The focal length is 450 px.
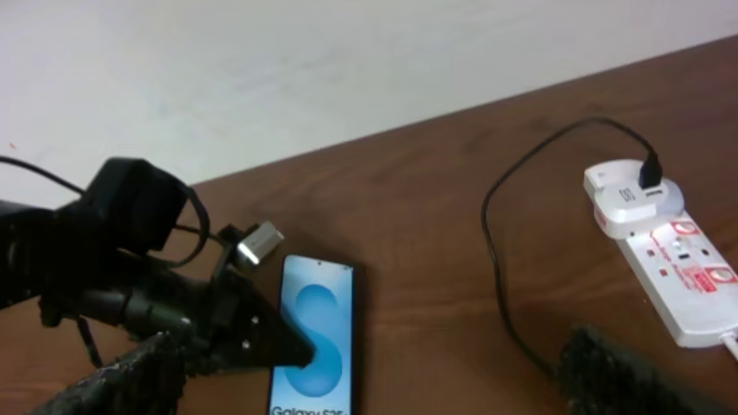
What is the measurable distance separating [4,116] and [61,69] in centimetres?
13.9

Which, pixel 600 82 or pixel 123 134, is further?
pixel 123 134

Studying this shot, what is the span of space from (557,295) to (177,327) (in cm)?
33.7

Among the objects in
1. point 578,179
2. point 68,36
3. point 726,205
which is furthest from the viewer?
point 68,36

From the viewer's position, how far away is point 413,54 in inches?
24.16

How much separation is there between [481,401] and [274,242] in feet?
0.74

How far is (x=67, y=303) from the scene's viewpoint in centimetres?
31.2

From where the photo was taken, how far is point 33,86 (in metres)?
0.62

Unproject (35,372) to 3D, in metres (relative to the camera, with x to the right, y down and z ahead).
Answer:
(-0.445, 0.221, 0.582)

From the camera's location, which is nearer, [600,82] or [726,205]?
[726,205]

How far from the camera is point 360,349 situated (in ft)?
1.49

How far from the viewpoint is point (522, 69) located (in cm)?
63.4

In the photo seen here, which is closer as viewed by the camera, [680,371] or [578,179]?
[680,371]

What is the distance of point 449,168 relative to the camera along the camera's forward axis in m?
0.60

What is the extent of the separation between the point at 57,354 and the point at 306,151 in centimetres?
45.0

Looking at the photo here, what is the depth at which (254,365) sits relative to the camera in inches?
14.01

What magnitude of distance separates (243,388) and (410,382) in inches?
7.14

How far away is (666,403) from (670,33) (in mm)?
702

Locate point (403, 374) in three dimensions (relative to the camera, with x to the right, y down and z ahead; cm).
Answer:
(3.3, 15.8, 42.3)

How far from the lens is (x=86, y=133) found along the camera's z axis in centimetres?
68.0

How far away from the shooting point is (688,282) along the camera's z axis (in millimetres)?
375

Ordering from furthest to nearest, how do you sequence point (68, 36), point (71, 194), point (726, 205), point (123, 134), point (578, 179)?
point (71, 194), point (123, 134), point (68, 36), point (578, 179), point (726, 205)

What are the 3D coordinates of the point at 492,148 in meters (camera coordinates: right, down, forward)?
(0.164, -0.078, 0.601)
